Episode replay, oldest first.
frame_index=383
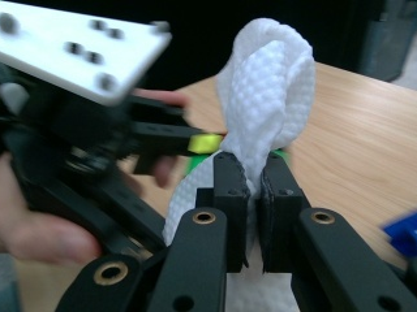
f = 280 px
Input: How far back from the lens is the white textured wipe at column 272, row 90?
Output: 3.6 inches
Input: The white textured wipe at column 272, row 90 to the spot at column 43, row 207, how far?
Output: 4.6 inches
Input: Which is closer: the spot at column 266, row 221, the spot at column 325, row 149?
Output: The spot at column 266, row 221
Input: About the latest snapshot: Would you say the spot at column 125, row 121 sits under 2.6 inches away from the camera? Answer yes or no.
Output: No
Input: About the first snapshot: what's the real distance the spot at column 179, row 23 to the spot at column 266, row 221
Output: 46.5 inches
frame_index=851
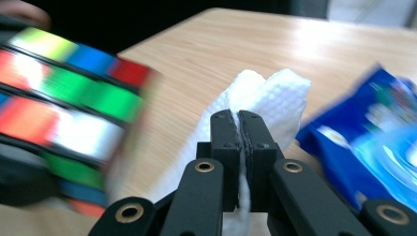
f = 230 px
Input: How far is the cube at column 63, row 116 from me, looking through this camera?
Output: 3.3 inches
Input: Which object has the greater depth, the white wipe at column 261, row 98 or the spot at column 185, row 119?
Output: The spot at column 185, row 119
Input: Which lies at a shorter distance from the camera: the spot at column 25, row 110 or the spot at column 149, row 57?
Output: The spot at column 25, row 110
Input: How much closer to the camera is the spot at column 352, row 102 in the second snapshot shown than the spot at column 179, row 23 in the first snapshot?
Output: 36.4 inches
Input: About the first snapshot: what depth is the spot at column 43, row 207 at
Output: 5.4 inches
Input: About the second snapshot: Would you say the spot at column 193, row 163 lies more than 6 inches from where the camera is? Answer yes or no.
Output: No
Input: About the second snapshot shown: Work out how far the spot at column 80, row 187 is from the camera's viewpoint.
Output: 3.5 inches
